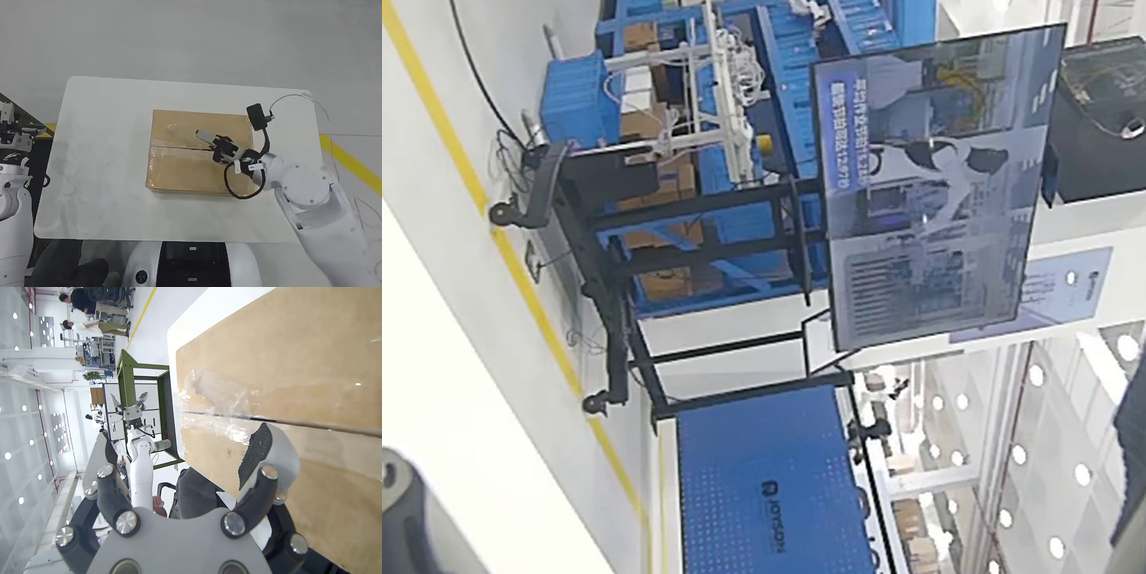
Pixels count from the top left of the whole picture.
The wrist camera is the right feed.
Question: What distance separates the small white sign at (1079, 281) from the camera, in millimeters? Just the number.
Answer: 3956

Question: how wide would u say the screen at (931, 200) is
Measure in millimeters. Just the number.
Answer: 859

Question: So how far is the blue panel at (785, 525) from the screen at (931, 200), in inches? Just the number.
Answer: 73.6

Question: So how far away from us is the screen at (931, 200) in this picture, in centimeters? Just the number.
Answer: 285.2

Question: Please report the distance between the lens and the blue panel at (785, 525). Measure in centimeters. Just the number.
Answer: 373.8

